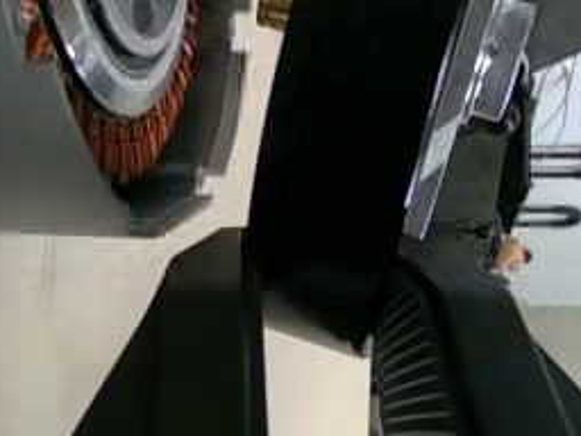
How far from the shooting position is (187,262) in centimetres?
8.7

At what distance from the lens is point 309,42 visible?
8.0 cm

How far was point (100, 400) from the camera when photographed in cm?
7.1

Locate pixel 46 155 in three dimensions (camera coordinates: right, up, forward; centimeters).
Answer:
(-2.8, 0.7, 10.1)

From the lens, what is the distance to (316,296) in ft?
0.295

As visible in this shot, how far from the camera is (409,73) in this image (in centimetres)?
7.7

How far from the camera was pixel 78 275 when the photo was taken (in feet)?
0.555

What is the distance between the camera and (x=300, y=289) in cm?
9.0

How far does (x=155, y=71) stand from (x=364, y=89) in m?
0.062

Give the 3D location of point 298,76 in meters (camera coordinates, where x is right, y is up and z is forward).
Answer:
(0.001, 0.013, 0.081)

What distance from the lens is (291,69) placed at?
0.268 ft

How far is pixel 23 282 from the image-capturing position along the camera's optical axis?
148 millimetres

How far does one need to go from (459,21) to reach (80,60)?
5.0 cm

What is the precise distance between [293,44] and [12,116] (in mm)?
34

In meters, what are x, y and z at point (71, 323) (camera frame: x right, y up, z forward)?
(-0.042, -0.020, 0.168)
